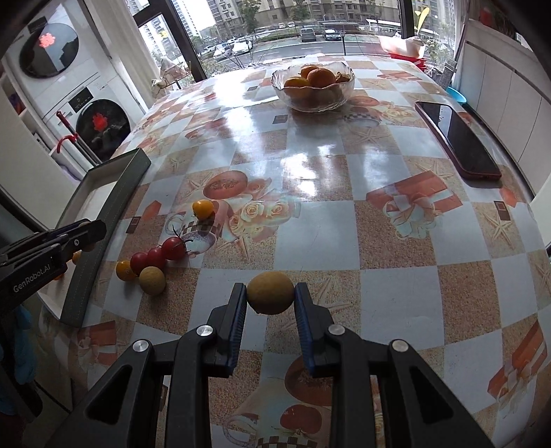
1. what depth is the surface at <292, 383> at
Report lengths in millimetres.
About 113 mm.
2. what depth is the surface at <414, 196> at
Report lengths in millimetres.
About 169 mm.
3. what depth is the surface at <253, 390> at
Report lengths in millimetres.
About 114 mm.
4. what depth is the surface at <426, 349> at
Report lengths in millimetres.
About 102 mm.
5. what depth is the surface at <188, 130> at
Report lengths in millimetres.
About 341 mm.
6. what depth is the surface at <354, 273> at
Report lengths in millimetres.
About 147 mm.
